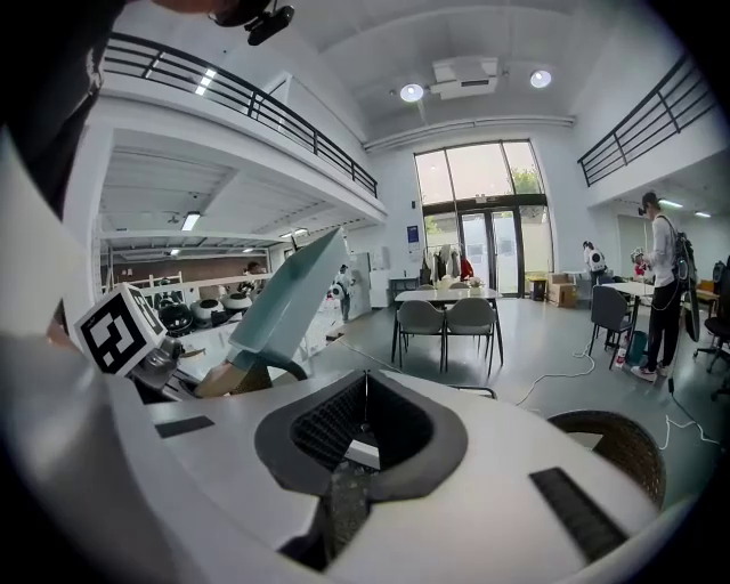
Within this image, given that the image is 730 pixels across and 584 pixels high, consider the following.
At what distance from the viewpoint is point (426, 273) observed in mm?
4457

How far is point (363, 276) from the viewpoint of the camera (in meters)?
4.969

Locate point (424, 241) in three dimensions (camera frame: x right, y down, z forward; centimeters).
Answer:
(157.9, -126.1, 454.7)

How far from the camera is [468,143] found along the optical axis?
370.4 centimetres

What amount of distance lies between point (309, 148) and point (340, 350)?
3.512 meters

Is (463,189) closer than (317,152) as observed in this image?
No

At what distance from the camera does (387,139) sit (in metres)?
4.196

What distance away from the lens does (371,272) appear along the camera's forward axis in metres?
4.935

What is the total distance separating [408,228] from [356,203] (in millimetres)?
1903

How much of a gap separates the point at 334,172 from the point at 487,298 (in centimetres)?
290.3

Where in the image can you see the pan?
[285, 298]

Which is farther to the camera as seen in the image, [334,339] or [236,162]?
[334,339]

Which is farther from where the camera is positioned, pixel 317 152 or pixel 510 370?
pixel 317 152

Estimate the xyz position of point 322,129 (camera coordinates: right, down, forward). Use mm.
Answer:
(-1017, -3510, 2971)

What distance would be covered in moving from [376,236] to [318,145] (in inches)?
115.59

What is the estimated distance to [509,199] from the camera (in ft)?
11.615

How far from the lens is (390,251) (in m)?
4.969

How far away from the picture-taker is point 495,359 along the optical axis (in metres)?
1.598
